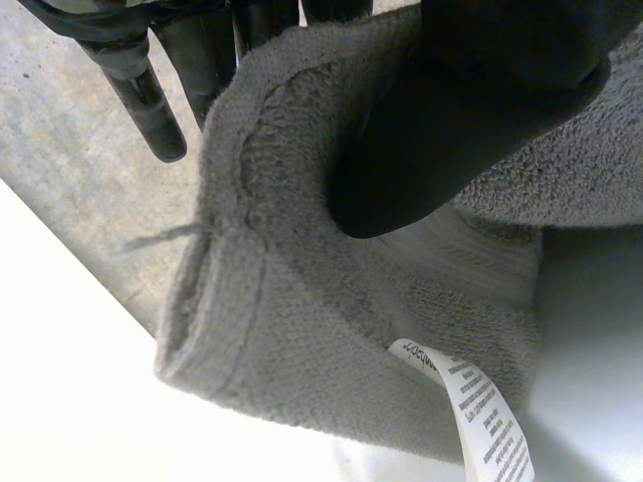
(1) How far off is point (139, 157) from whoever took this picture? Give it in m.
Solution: Approximately 0.598 metres.
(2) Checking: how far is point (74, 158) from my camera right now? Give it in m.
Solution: Approximately 0.585 metres.
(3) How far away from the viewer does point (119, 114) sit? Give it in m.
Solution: Approximately 0.584 metres.
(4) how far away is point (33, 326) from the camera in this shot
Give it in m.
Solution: Approximately 0.522 metres.
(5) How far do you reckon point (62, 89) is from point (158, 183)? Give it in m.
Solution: Approximately 0.184 metres.
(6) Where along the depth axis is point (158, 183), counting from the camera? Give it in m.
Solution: Approximately 0.608 metres.
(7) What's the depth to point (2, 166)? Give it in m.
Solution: Approximately 0.572 metres.
